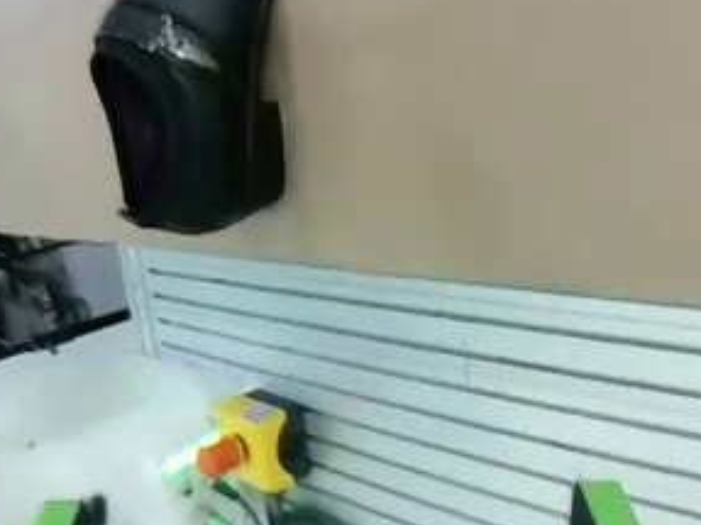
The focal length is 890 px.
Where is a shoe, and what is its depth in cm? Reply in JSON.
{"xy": [184, 30], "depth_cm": 49.2}
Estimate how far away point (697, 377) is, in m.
0.53
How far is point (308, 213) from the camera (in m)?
0.56
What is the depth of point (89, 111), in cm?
73.5
